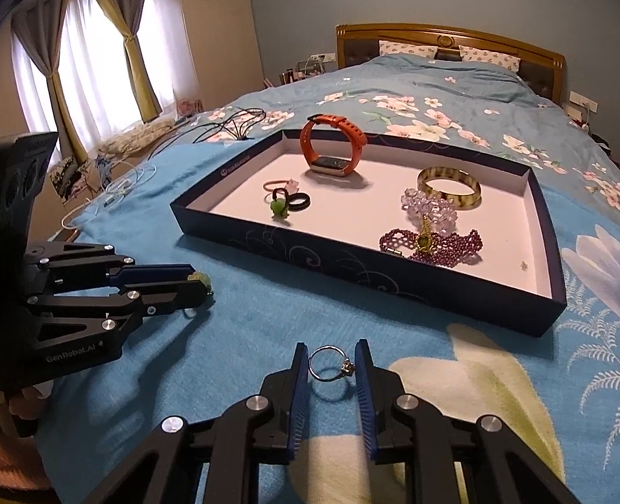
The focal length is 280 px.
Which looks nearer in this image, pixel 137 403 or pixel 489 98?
pixel 137 403

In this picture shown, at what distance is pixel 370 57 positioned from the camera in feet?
5.882

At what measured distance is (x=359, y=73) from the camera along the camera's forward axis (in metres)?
1.367

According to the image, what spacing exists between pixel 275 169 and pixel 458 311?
248mm

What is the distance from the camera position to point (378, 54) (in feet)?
5.674

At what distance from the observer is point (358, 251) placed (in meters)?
0.148

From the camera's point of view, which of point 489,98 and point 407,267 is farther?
point 489,98

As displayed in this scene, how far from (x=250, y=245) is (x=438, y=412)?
16.6cm

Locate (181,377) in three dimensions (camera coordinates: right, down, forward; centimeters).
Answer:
(-7.5, 7.0, 13.6)

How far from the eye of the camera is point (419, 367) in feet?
0.398

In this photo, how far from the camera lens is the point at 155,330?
0.164 meters

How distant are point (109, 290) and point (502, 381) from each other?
30.6 centimetres

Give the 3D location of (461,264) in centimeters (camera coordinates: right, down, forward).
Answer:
(10.1, 0.7, 16.6)

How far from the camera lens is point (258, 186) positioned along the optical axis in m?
0.285

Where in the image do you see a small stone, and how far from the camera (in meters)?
[330, 364], 0.132 meters

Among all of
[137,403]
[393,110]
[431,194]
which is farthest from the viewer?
[393,110]

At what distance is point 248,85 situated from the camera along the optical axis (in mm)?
2466

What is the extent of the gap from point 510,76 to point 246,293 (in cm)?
197.1
